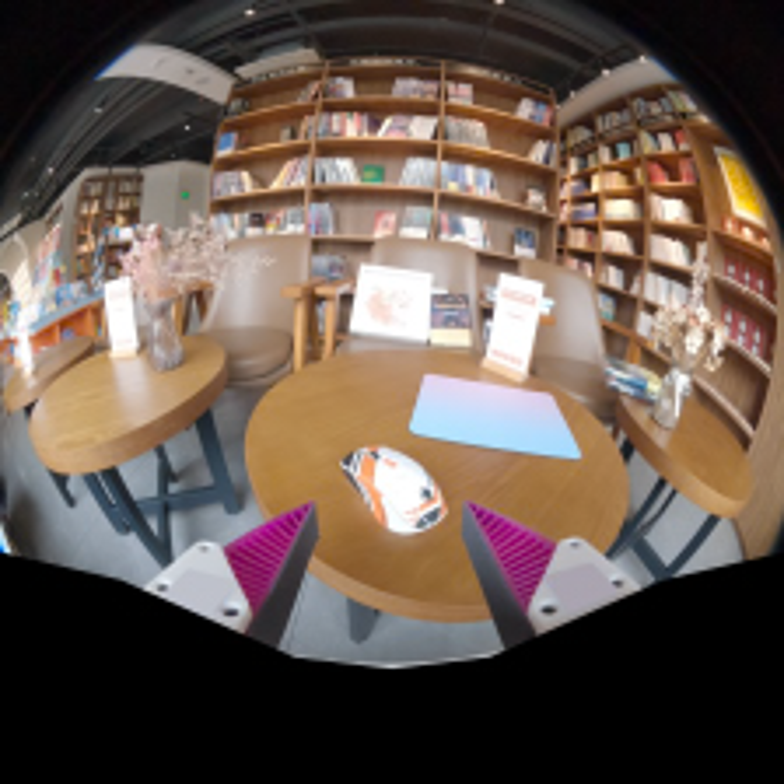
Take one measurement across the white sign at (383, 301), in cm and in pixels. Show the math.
Physical size ≈ 27.5 cm
Edges: (356, 299), (429, 307)
Size in pixels = √((429 - 356)² + (307 - 299)²) = 73 px
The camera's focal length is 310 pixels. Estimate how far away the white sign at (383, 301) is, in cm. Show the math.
Depth = focal length · physical size / size in pixels = 310 · 27.5 / 73 = 116.8 cm
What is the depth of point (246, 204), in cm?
188.1
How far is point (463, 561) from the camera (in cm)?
23.6
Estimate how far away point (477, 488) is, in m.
0.324
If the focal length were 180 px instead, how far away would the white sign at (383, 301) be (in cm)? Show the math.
Depth = focal length · physical size / size in pixels = 180 · 27.5 / 73 = 67.8 cm
